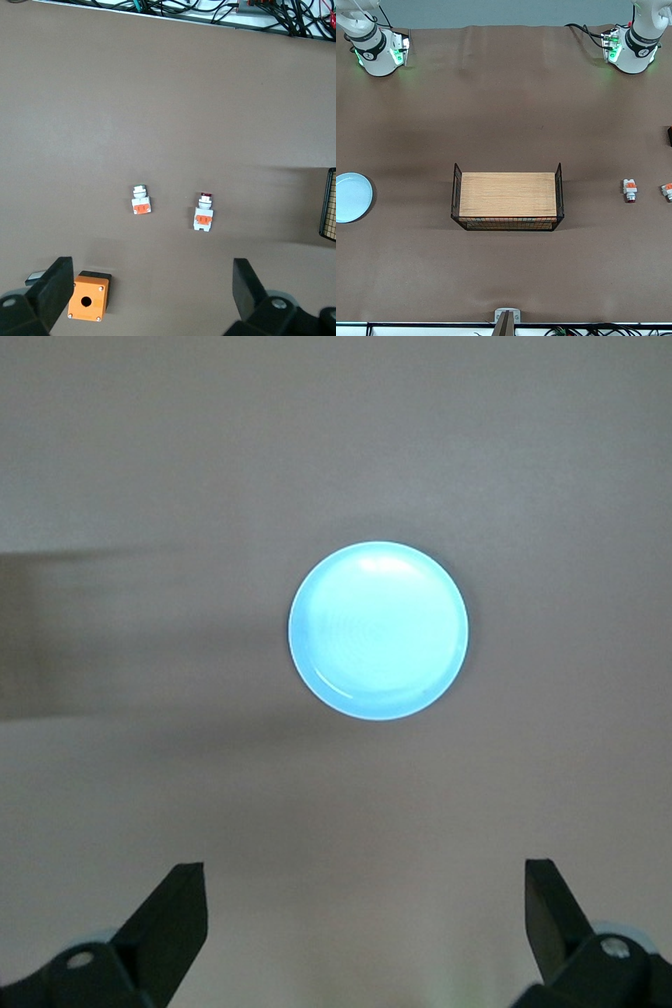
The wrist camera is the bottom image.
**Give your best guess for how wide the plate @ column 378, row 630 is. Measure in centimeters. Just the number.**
18.6

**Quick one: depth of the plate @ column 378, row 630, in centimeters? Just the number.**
56.9

